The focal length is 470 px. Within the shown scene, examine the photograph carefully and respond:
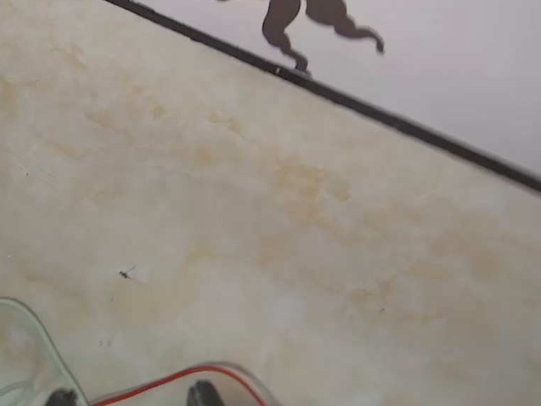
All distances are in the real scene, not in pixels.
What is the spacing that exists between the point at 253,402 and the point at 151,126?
0.267 meters

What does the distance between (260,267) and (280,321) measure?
4.7 cm

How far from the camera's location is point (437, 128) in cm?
62.6

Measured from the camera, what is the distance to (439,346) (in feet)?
1.565

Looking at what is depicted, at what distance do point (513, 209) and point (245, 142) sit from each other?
10.57 inches

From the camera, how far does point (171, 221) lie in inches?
18.06

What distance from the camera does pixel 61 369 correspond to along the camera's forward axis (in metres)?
0.372

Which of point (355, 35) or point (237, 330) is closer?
point (237, 330)

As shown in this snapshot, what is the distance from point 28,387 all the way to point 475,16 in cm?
52.0

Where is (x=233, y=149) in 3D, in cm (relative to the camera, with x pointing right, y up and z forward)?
(-4.2, 5.5, 51.7)

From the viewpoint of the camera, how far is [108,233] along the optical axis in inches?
17.15

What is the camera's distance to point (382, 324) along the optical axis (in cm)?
47.1

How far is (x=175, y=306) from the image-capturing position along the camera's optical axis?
42.4 centimetres

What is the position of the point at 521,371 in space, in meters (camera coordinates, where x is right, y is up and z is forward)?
(0.192, -0.123, 0.488)

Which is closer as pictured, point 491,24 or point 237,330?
point 237,330

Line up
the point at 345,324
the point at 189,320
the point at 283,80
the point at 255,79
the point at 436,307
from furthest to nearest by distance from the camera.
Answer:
the point at 283,80 > the point at 255,79 > the point at 436,307 > the point at 345,324 > the point at 189,320

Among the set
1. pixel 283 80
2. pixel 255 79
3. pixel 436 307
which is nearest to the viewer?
pixel 436 307

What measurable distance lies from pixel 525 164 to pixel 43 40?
56.9cm

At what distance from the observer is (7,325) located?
37.3 centimetres

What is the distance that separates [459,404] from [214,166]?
271mm

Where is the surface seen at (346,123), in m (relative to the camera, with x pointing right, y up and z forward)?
(0.078, 0.086, 0.572)

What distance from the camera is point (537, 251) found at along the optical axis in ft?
1.809
